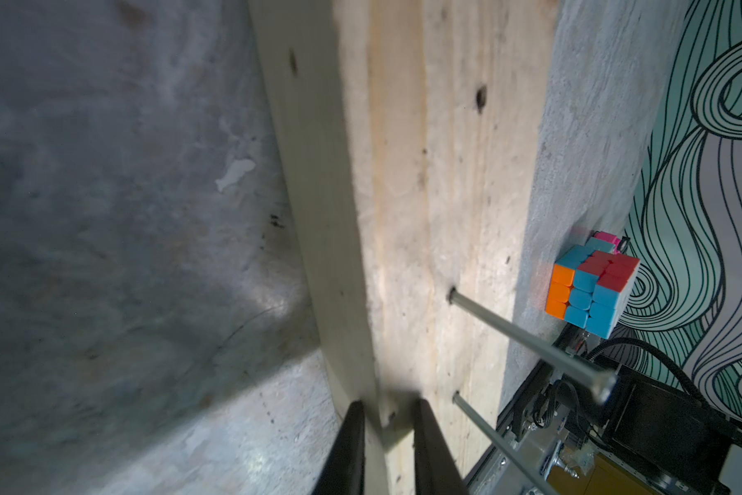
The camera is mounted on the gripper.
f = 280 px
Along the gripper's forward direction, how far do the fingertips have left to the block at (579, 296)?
149 millimeters

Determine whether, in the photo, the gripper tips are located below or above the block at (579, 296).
below

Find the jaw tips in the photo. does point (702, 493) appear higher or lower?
lower

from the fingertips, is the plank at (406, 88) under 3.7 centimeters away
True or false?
false

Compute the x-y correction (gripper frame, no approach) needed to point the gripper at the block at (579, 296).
right: 177 millimeters / down: 61 millimeters

